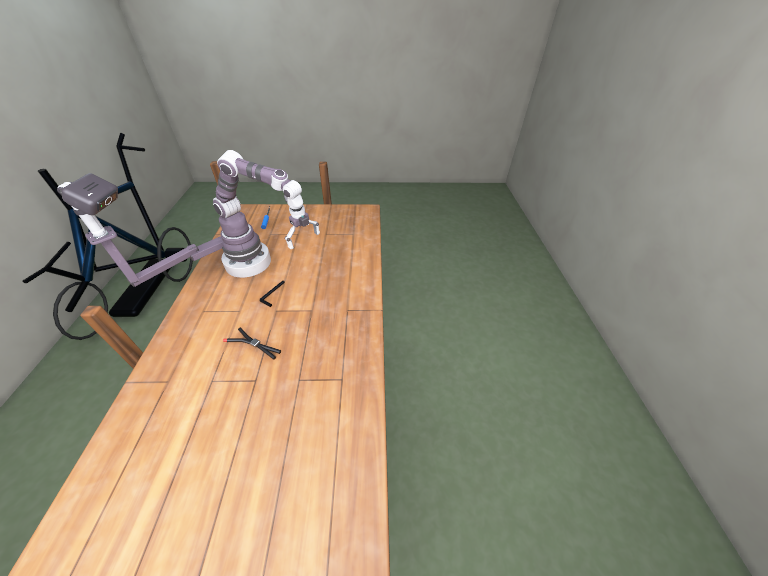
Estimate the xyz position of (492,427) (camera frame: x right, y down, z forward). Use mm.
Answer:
(535, 688, 1575)

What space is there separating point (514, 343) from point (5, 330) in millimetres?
2749

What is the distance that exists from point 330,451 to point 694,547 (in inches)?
61.67

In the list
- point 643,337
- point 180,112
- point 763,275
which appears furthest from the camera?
point 180,112

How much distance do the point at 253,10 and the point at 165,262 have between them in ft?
8.105

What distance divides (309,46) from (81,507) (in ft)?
10.087

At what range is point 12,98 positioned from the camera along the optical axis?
5.484 feet

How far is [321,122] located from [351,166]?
0.490 m

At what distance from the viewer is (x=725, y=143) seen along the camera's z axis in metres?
1.278

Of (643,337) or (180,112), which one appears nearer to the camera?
(643,337)

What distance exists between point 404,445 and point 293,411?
868mm

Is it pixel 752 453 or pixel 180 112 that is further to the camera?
pixel 180 112

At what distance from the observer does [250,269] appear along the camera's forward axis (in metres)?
1.170

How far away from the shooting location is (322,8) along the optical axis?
2.417 m

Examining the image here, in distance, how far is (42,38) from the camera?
182.4cm

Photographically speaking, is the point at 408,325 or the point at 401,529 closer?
the point at 401,529

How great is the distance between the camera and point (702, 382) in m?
1.374

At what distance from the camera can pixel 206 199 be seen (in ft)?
10.168

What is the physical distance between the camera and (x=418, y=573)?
1187 mm

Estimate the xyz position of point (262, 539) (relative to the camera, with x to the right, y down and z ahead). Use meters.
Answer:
(-0.244, 0.505, 0.640)

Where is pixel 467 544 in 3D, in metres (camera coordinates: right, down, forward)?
(0.327, 1.004, 1.250)

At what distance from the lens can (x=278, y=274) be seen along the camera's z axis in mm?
1201

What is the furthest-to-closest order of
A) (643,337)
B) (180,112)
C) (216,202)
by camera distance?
(180,112)
(643,337)
(216,202)
